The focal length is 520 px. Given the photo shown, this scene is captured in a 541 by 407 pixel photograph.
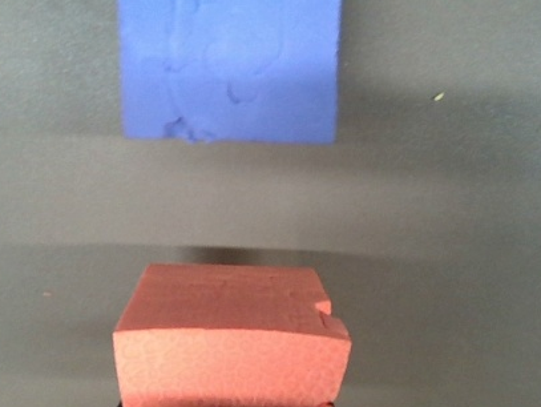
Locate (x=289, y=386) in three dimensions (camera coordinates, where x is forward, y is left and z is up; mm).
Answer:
(129, -5, -47)

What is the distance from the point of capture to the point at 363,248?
0.219 meters

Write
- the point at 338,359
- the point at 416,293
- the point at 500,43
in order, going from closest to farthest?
the point at 338,359 < the point at 500,43 < the point at 416,293

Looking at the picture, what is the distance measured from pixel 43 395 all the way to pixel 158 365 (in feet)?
0.457

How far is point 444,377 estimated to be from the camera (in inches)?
9.17

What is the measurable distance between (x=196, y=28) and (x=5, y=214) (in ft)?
0.408

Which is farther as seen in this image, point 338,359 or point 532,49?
point 532,49

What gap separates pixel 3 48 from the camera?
0.652ft

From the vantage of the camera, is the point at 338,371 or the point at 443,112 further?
the point at 443,112

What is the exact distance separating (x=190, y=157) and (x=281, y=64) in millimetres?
74

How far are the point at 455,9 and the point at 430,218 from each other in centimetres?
8.1

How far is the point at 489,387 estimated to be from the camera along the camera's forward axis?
0.235 metres

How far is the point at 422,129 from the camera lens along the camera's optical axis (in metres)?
0.209

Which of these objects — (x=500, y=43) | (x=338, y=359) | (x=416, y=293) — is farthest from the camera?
(x=416, y=293)

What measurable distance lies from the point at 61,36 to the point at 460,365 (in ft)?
0.716

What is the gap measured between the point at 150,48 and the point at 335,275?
0.403ft

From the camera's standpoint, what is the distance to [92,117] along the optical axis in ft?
0.673

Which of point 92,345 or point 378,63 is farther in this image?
point 92,345

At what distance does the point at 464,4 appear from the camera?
20.0cm

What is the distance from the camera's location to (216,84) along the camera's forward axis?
147mm

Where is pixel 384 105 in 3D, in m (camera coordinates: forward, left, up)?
(0.207, -0.045, 0.038)

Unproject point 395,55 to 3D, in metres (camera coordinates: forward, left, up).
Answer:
(0.203, -0.048, 0.057)

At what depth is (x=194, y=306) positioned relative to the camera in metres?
0.139
